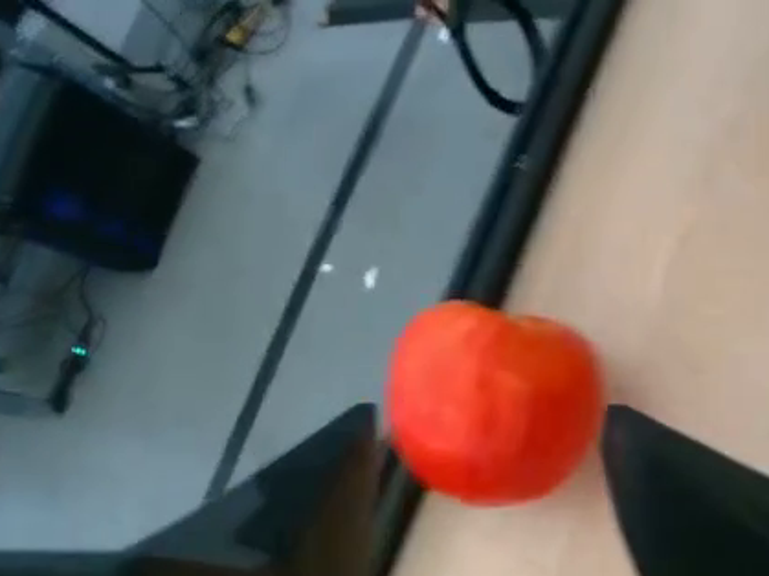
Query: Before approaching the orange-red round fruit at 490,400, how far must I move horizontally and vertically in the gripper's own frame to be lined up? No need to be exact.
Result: right: 1 centimeter / down: 2 centimeters
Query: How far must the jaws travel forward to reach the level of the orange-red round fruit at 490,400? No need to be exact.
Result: around 6 centimeters
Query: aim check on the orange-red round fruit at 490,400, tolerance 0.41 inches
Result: no
